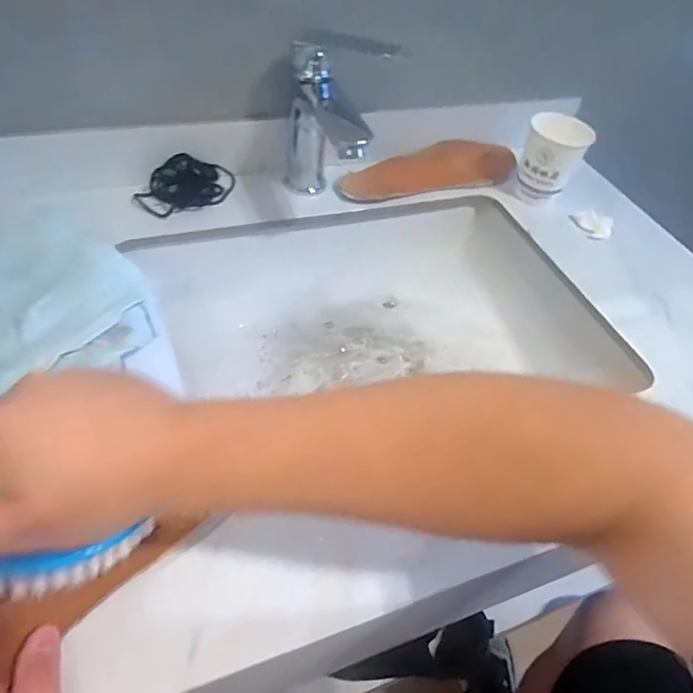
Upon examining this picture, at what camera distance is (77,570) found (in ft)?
0.916

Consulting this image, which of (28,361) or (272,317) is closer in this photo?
(28,361)

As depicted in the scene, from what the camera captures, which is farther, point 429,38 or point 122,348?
point 429,38

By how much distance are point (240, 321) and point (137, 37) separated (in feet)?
0.989

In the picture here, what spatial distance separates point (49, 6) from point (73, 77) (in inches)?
2.34

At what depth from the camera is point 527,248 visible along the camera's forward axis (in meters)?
0.594

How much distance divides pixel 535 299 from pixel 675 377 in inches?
6.25

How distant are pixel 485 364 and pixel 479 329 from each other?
0.184ft

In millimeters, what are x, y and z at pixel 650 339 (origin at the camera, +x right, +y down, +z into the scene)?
(307, -8, 525)

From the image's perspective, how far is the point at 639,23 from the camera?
0.641 m

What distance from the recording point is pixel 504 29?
0.827 m

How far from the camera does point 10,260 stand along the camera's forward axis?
1.492ft

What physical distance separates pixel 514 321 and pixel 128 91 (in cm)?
49.1

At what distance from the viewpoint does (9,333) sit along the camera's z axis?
401 millimetres

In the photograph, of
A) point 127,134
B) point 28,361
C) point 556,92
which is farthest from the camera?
point 556,92

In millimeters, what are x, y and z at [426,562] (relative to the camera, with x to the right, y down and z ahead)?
(51, 137, 331)

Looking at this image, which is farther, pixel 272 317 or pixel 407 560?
pixel 272 317

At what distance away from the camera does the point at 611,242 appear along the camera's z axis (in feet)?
1.926

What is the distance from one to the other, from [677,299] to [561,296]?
117mm

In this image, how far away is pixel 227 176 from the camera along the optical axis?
57.3cm

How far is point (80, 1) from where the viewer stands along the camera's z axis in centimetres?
49.1

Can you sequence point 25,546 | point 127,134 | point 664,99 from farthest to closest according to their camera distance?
point 664,99 → point 127,134 → point 25,546

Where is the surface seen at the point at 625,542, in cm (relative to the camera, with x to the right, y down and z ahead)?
(12.0, 8.4, 22.3)
